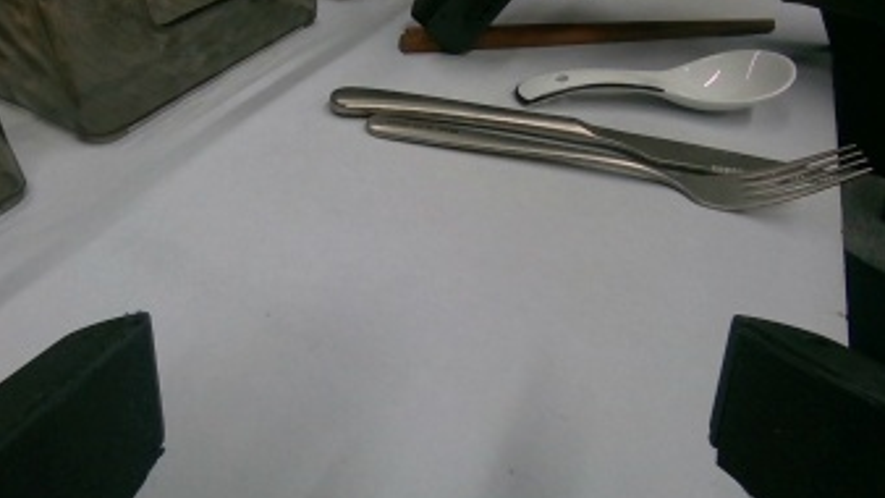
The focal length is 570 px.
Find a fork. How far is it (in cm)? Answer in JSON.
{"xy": [768, 184], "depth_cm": 23.1}
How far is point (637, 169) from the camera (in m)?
0.235
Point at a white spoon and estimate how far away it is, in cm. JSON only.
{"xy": [734, 79], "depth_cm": 27.3}
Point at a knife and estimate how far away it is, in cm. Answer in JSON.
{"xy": [663, 153], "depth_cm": 24.3}
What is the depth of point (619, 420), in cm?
16.0
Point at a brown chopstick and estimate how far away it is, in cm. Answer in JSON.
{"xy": [540, 35], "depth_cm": 30.9}
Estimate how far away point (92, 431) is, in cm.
6.8
